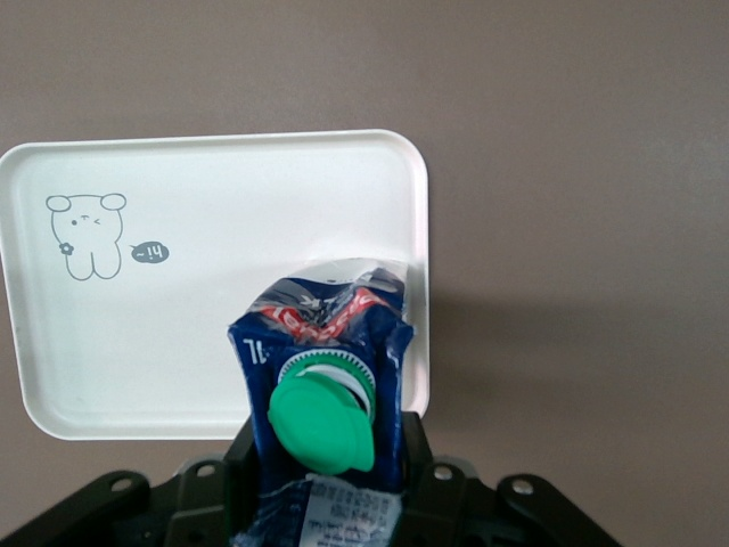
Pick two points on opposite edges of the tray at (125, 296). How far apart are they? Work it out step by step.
Real span ≈ 22.4 cm
Opposite edges: (210, 136), (222, 438)
Span in the image = √((222 − 210)² + (438 − 136)²) = 302 px
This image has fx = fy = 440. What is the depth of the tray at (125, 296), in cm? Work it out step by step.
Distance from the camera = focal length × real span ÷ span in the image = 440 × 22.4 ÷ 302 = 32.6 cm
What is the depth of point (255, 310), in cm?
13.7
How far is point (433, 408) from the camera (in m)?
0.333
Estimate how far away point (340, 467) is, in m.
0.124
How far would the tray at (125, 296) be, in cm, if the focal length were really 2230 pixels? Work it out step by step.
Distance from the camera = focal length × real span ÷ span in the image = 2230 × 22.4 ÷ 302 = 165.4 cm
